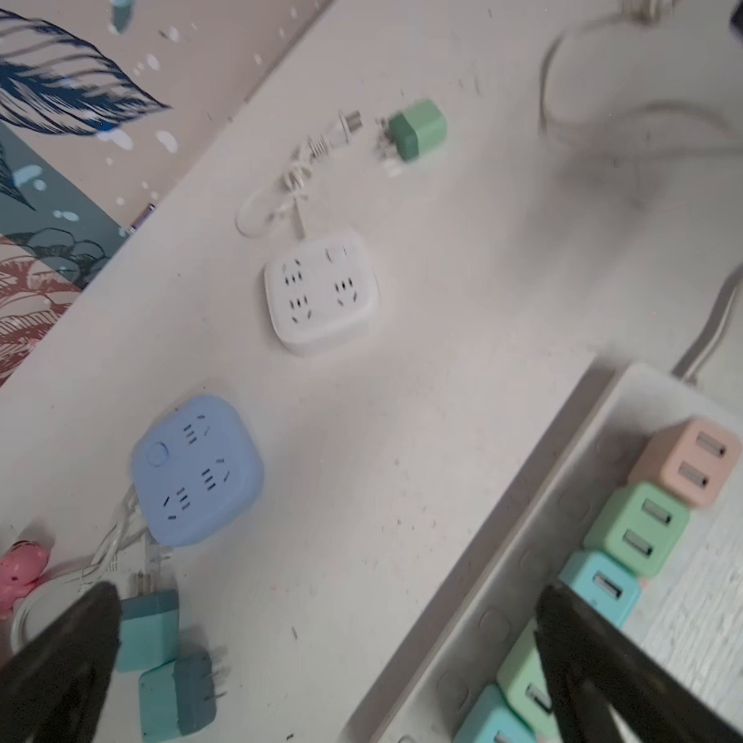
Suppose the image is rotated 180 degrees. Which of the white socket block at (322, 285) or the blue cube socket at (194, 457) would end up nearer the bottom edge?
the white socket block

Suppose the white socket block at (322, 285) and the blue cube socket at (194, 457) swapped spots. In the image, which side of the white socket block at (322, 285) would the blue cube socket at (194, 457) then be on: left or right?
right

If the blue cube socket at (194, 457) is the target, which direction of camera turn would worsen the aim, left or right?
right

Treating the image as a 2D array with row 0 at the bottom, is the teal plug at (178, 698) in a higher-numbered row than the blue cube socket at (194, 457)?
no

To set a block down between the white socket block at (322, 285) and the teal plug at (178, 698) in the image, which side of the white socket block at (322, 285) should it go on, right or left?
left

